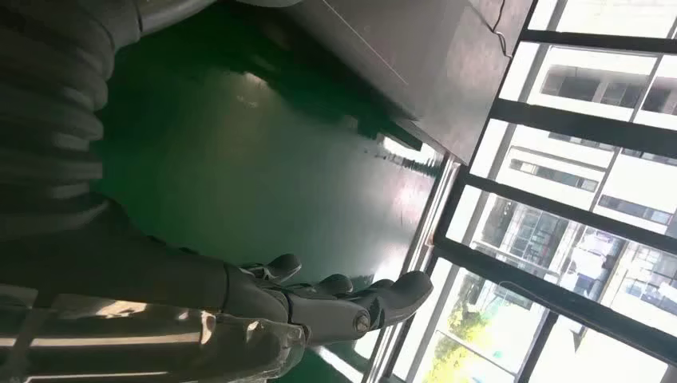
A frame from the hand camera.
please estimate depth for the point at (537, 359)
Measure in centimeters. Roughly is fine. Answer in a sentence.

Relative to the camera, the point at (537, 359) sits at a depth of 247cm.

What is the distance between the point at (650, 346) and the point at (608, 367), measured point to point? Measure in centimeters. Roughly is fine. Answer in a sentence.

The distance from the point at (650, 346) to the point at (608, 367) is 27cm.

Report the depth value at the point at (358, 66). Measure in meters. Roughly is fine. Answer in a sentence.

The point at (358, 66) sits 0.29m from the camera.

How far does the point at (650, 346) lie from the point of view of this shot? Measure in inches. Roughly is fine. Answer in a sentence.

Seen from the camera, the point at (650, 346) lies at a depth of 84in.

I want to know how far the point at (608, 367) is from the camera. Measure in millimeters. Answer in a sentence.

The point at (608, 367) lies at roughly 2246mm from the camera.

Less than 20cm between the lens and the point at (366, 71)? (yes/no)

no

